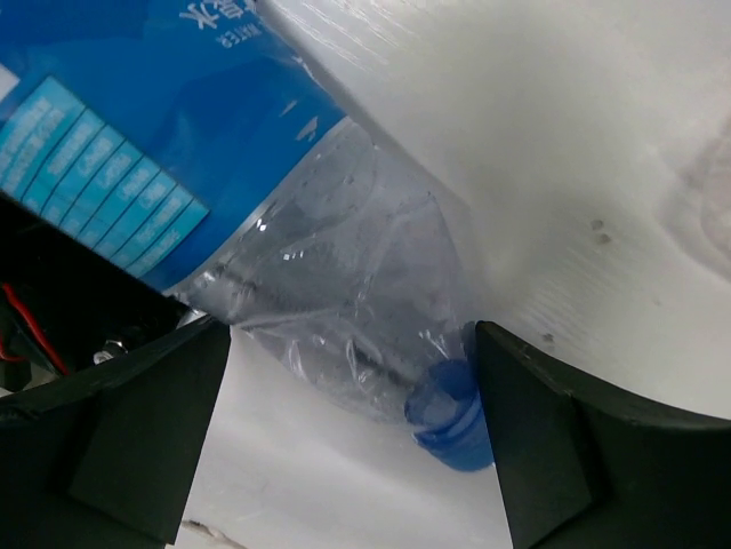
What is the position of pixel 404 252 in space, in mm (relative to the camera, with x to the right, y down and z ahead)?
(11, -8, 128)

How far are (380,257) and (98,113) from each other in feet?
0.23

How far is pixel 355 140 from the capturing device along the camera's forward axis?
0.377 ft

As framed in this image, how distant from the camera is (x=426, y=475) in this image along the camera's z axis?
0.19 m

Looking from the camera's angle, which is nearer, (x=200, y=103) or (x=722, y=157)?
(x=200, y=103)

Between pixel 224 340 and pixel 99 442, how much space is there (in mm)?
69

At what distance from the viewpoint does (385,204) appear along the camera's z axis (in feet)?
0.41

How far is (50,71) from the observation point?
0.262ft

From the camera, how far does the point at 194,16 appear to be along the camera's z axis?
0.10m

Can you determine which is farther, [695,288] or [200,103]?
[695,288]

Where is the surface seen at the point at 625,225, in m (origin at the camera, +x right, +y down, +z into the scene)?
(0.078, -0.016, 0.134)

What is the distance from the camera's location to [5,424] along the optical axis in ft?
0.20

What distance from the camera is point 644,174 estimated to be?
0.13 metres

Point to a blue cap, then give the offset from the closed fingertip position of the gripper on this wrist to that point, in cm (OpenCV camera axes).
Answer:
(448, 418), offset (3.2, 2.8, -0.6)

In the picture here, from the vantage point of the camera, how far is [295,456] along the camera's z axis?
200 mm

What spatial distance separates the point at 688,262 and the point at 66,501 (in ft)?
0.55

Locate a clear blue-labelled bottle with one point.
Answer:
(331, 286)

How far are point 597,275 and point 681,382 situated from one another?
0.177 feet

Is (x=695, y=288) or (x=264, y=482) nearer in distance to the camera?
(x=695, y=288)
